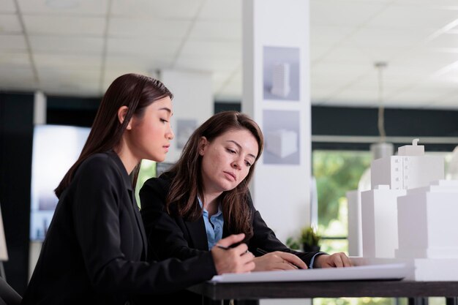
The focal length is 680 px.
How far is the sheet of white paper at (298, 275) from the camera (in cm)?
131.0
